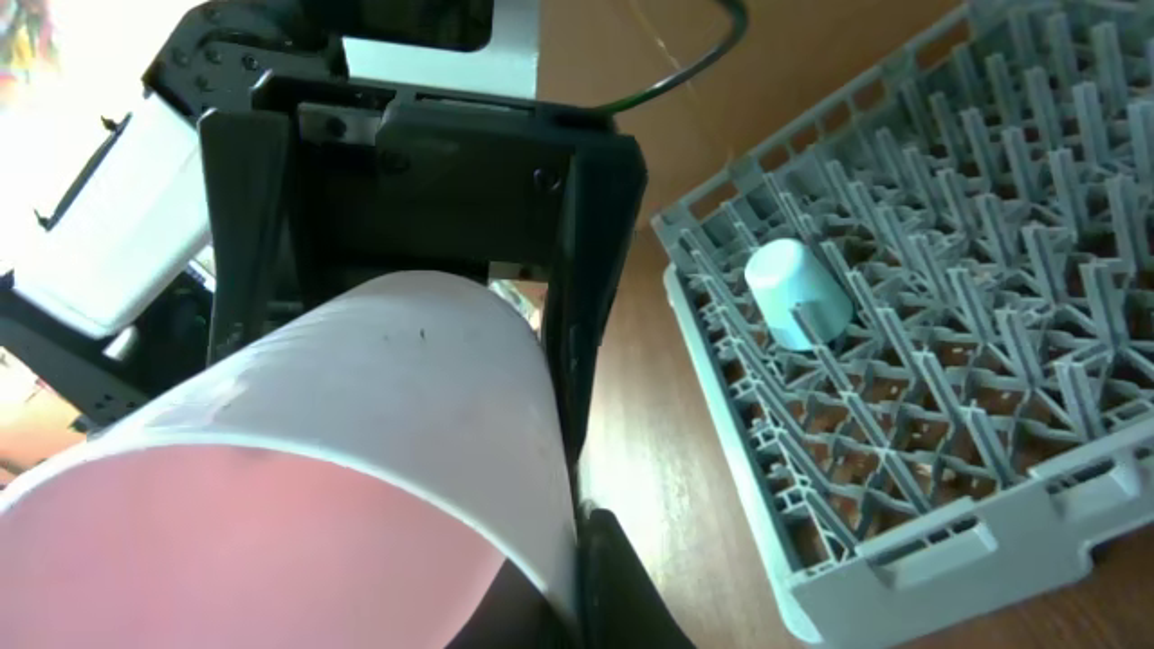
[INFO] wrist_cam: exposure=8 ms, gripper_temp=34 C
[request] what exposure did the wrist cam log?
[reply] The logged exposure was 8 ms.
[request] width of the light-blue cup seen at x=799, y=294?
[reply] The light-blue cup seen at x=799, y=294: about 6.9 centimeters.
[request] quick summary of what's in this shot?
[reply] A black gripper is holding a white cup with a pink inside, next to a grey dish rack with a small light-blue cup in it, on a brown wooden surface.
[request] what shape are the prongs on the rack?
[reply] thin, straight upright posts
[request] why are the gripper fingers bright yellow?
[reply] they're black, not yellow
